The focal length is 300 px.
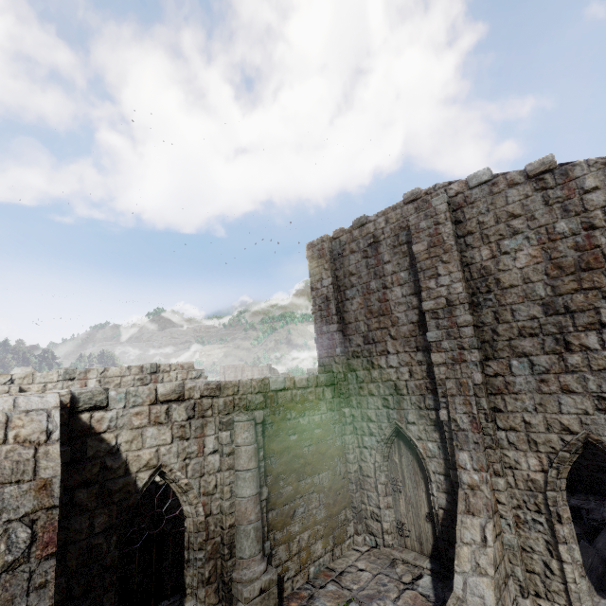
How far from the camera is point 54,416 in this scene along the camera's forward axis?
4754 mm

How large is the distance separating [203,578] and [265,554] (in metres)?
1.66

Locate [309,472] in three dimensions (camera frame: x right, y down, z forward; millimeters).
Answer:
(204, 5640, 10055)

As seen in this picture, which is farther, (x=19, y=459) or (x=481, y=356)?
(x=481, y=356)

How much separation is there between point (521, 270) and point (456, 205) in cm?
284

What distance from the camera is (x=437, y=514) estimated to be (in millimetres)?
9180

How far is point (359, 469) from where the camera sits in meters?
11.4

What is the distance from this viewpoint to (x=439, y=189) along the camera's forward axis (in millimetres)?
10219

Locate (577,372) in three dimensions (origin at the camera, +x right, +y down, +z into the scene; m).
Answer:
(6.62, 1.68, 7.32)

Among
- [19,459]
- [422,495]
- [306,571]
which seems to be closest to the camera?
[19,459]

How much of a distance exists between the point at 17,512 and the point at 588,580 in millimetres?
12733

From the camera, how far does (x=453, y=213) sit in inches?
387

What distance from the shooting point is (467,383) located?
8617 mm

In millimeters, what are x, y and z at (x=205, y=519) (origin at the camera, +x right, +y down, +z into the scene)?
(-2411, 5375, 7527)

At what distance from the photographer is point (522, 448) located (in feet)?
26.0

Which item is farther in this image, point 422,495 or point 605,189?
point 422,495

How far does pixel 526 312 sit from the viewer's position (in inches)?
321

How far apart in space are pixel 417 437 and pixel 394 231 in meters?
7.23

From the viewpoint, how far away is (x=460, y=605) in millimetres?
6566

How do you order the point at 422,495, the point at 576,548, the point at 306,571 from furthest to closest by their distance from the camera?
the point at 422,495, the point at 306,571, the point at 576,548

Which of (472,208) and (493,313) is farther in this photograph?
(472,208)

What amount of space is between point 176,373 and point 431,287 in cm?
967

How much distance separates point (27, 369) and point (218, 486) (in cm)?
654
